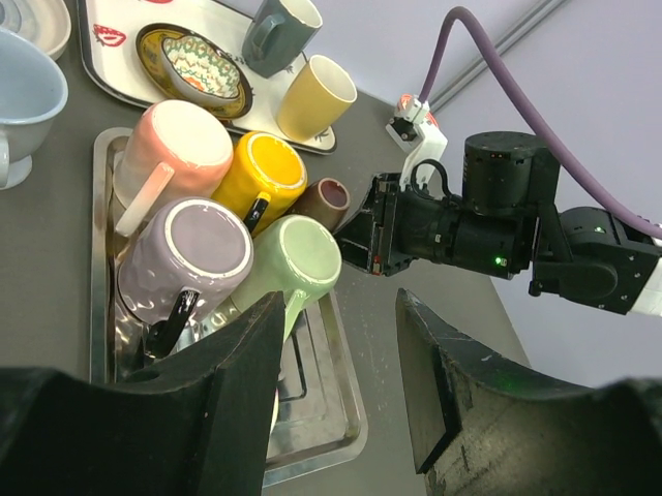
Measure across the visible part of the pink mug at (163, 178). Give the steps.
Real size ≈ 12.7 cm
Opposite edges: (134, 230), (203, 109)
Size in pixels = √((203 − 134)² + (230 − 109)²) = 139 px
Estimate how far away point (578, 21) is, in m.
0.768
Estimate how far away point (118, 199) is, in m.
0.371
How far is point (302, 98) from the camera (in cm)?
53.9
